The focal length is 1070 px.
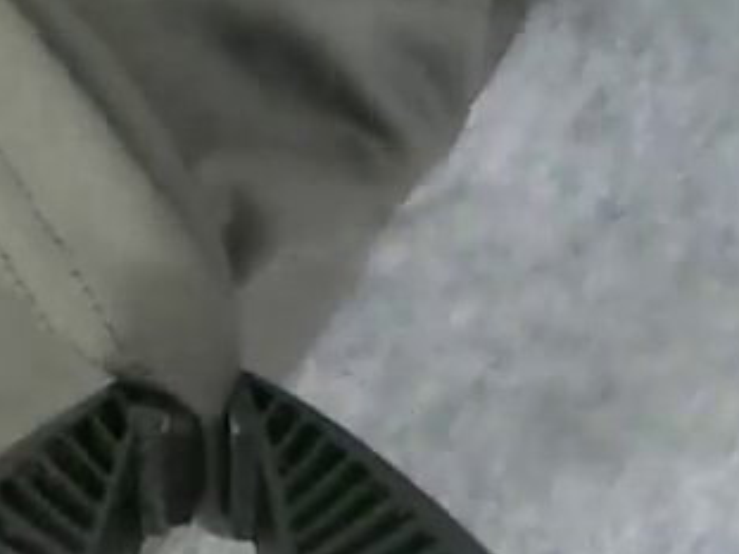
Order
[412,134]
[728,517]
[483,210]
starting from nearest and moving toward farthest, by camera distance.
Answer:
[412,134], [483,210], [728,517]

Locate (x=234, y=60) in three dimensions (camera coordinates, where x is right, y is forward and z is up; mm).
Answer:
(-28, 217, 45)

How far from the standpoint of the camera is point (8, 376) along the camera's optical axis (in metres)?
0.230

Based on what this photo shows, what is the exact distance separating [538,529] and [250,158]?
12.7 centimetres

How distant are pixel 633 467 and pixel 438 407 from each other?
5.3 centimetres

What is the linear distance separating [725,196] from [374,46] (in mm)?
97

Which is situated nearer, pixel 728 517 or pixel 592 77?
pixel 592 77

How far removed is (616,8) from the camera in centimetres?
24.2

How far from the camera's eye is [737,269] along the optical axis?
10.48 inches

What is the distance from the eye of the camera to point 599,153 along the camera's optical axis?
0.252 meters

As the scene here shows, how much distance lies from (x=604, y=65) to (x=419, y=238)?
0.057m

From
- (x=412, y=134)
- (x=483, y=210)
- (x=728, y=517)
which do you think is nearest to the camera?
(x=412, y=134)

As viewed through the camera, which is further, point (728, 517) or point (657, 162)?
point (728, 517)

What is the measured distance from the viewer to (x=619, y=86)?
9.76 inches

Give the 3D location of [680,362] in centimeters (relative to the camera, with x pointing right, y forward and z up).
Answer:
(7.6, 27.2, -2.1)

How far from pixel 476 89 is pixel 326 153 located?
0.125 ft

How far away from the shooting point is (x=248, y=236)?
0.222 m

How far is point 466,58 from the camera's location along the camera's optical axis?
0.224m

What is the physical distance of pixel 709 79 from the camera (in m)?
0.250

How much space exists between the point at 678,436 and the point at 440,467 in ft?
0.198

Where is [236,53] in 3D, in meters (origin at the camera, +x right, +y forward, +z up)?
(-0.027, 0.217, 0.046)

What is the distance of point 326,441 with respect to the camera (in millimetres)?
119
